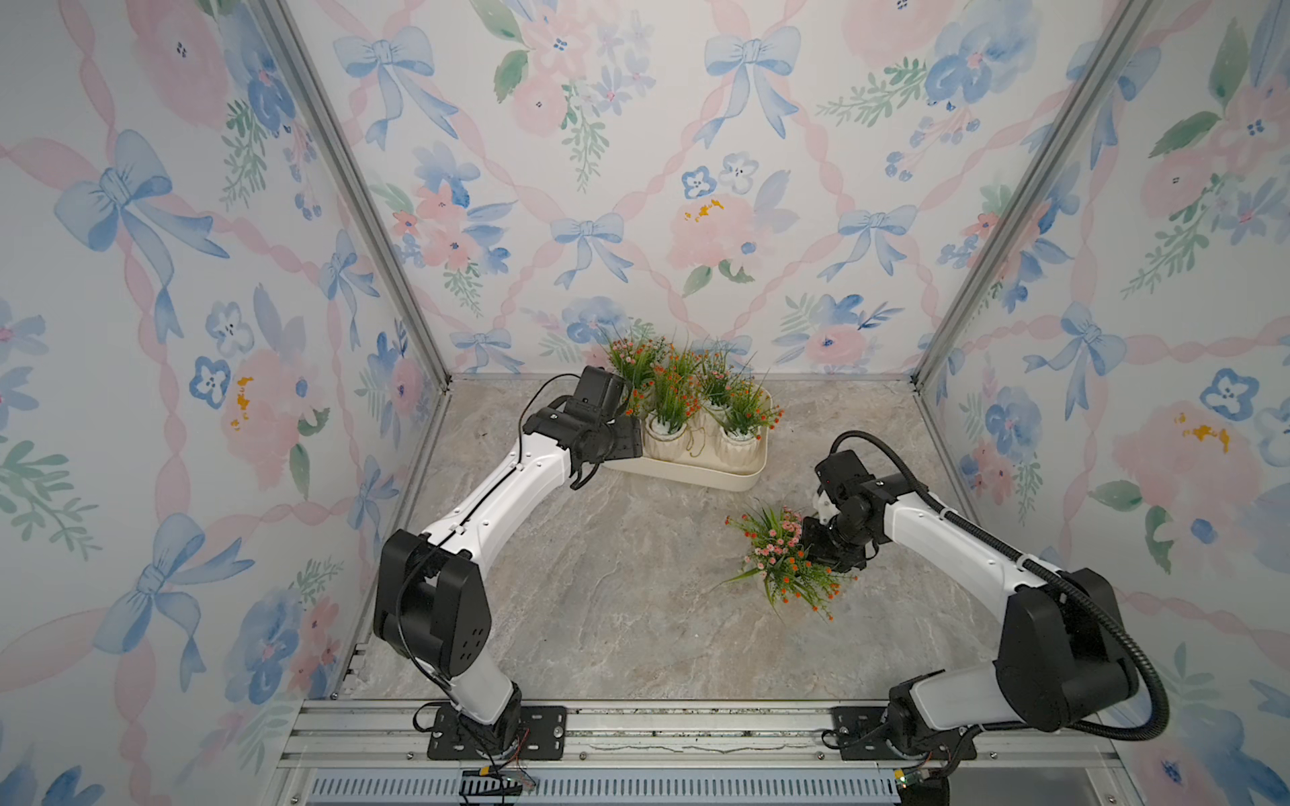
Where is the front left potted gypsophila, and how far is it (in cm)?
(748, 406), 98.3 cm
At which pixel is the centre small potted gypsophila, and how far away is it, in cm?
(715, 377), 103.9 cm
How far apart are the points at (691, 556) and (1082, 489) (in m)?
0.644
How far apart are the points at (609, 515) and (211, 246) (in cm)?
71.2
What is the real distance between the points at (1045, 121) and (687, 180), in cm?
59.1
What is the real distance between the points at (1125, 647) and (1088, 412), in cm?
54.3
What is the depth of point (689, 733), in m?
0.770
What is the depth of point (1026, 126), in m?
0.834
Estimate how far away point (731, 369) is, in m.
1.058
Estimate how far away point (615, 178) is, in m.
0.910
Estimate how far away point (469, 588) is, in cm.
44.0
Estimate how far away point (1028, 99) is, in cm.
80.4
